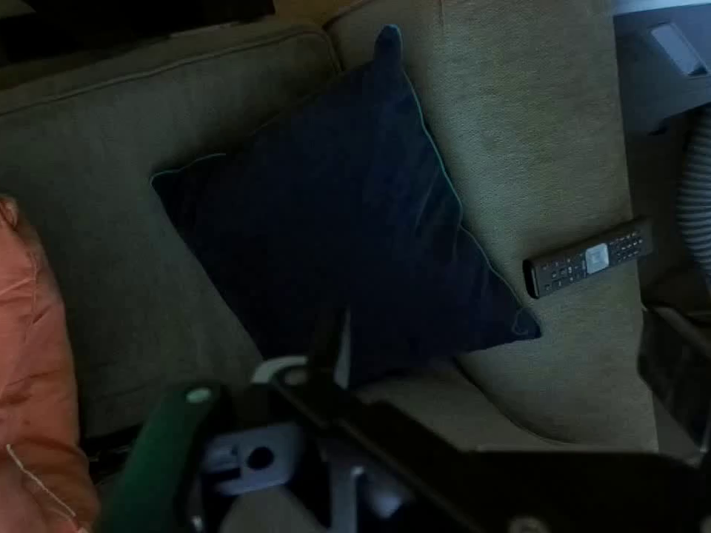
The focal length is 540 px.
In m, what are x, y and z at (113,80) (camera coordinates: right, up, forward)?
(-0.339, 0.263, 0.790)

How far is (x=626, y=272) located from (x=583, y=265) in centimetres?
8.7

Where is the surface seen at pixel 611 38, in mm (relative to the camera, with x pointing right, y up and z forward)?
(313, 280, 647)

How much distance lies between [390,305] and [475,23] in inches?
13.73

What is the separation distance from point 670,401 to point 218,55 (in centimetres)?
79.4

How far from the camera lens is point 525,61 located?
24.75 inches

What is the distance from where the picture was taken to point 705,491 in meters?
0.072

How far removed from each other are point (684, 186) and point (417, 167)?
55.3cm

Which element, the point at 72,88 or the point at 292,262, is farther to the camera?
the point at 72,88

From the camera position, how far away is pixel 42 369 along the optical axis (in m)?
0.628

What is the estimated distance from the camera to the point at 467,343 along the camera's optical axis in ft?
2.285

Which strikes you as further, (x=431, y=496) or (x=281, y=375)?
(x=281, y=375)

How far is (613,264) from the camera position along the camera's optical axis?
0.676 metres

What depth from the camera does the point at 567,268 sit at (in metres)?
0.664

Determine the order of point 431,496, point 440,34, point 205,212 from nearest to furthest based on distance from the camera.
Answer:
point 431,496 → point 440,34 → point 205,212

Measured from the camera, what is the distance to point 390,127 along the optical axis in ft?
2.058

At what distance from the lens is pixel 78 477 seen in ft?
2.093

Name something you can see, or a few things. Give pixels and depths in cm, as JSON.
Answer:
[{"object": "seat", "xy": [135, 251], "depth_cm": 81.1}, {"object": "remote control", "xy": [588, 257], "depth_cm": 66.8}]
